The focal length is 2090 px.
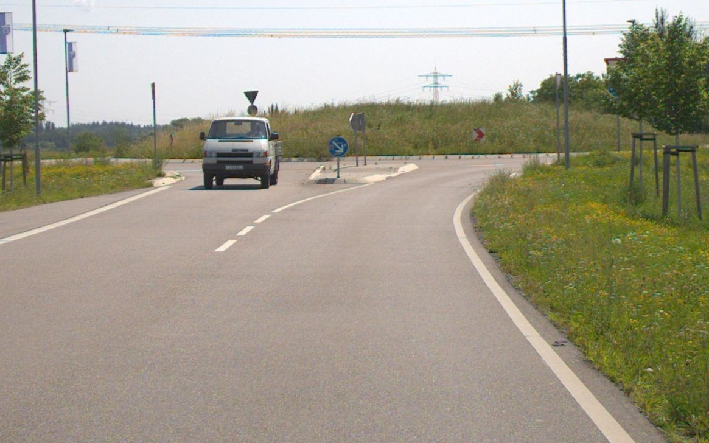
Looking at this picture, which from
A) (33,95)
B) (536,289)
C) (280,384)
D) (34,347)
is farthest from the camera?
(33,95)

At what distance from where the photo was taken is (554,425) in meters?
10.7

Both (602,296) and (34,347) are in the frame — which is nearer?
(34,347)

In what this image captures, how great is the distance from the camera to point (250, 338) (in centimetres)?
1510

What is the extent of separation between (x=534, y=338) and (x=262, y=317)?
8.46 feet

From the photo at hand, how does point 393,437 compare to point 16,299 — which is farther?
point 16,299

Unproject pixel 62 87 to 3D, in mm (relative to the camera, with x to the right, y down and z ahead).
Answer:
(-7754, -3517, 55309)

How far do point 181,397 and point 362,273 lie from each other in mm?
10574

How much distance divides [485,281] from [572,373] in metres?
8.51

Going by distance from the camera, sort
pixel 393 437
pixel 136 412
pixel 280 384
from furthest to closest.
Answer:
1. pixel 280 384
2. pixel 136 412
3. pixel 393 437

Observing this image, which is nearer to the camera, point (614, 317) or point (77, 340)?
point (77, 340)

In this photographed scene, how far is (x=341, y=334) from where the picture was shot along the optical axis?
50.8 ft

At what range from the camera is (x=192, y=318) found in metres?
16.7

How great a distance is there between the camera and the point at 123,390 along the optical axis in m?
12.1

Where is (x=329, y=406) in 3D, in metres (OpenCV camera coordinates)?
(-0.14, 1.00, 11.37)

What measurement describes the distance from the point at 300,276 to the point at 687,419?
35.8 feet

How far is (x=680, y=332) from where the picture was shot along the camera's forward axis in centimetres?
1419

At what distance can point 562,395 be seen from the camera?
11.9 m

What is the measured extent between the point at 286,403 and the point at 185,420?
798 millimetres

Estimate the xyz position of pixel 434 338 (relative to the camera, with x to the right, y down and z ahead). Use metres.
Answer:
(0.59, 0.85, 15.31)

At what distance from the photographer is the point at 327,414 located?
36.3 ft

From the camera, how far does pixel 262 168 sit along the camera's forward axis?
56.5 meters

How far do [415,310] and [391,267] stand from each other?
5662 millimetres
